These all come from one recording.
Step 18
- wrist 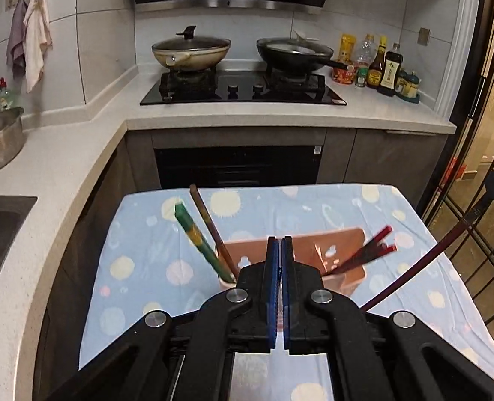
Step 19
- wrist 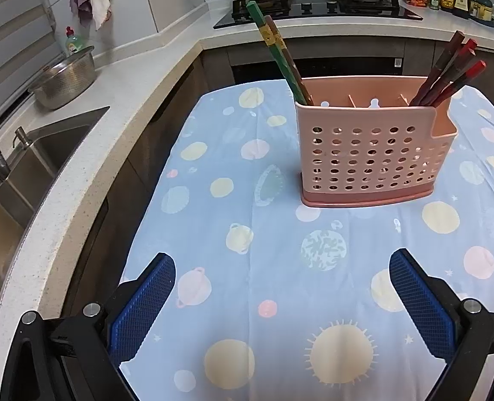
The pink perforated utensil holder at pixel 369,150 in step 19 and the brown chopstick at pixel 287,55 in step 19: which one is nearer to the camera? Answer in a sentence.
Of the brown chopstick at pixel 287,55 in step 19 and the pink perforated utensil holder at pixel 369,150 in step 19, the one nearer the lens is the brown chopstick.

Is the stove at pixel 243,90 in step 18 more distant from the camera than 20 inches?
yes

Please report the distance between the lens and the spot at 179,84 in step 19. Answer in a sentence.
Looking through the camera, the spot at 179,84 in step 19 is about 24.9 inches away.

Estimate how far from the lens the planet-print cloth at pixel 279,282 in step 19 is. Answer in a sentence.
From where the picture was taken, the planet-print cloth at pixel 279,282 in step 19 is about 10.7 inches away.

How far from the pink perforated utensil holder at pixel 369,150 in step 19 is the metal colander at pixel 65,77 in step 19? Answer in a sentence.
The direct distance between the metal colander at pixel 65,77 in step 19 and the pink perforated utensil holder at pixel 369,150 in step 19 works out to 32.8 inches.

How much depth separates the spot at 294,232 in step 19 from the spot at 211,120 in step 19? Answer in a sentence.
Measured from the camera, the spot at 211,120 in step 19 sits behind the spot at 294,232 in step 19 by 7.1 inches.

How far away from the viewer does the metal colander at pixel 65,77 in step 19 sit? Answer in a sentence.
The metal colander at pixel 65,77 in step 19 lies at roughly 23.6 inches from the camera.

